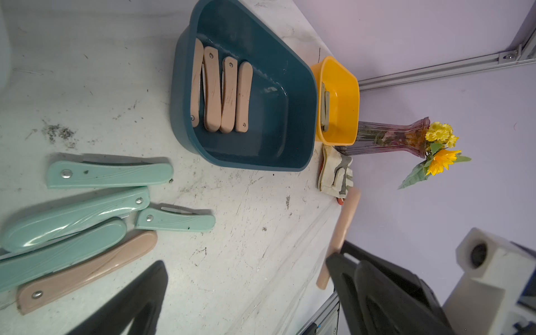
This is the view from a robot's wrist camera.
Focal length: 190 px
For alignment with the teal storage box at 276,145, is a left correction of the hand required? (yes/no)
No.
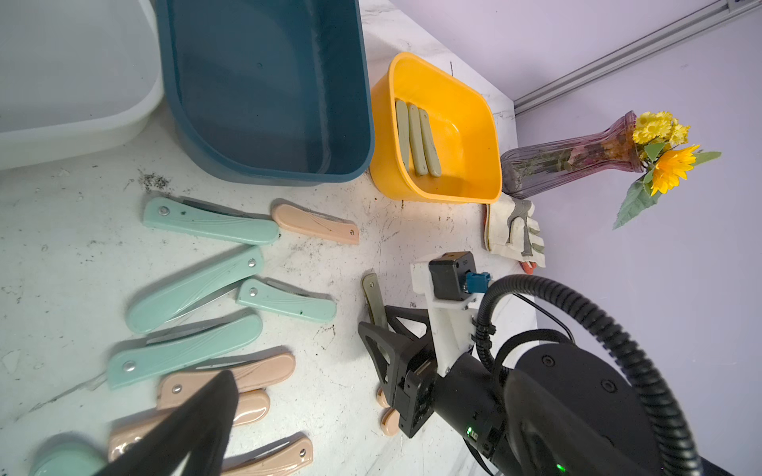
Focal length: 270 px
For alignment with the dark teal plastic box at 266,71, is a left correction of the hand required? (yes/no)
Yes.
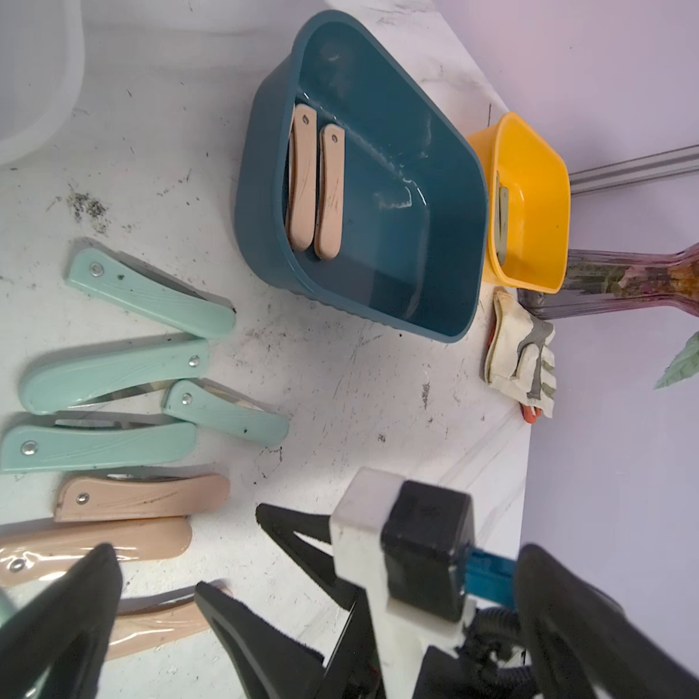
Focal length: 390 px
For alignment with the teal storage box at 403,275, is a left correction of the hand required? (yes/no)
No.
